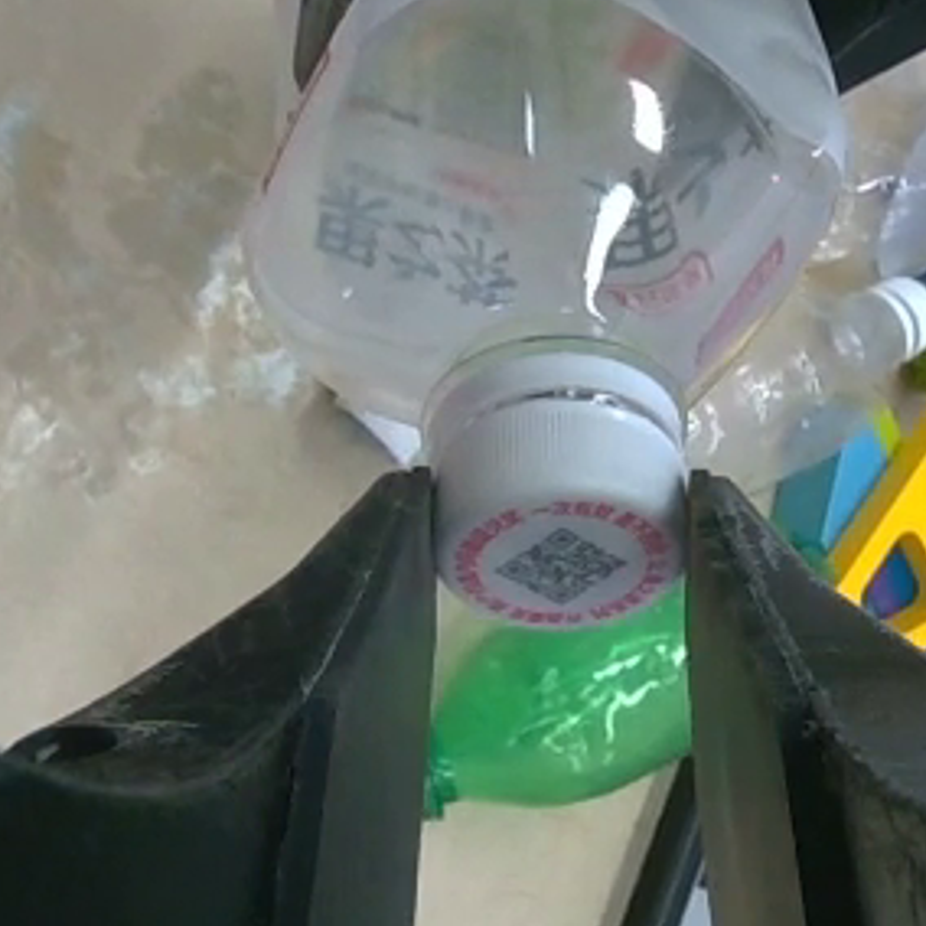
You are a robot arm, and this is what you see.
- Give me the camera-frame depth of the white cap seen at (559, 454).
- About 5.5 inches.
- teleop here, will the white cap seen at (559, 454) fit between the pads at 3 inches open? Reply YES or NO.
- YES
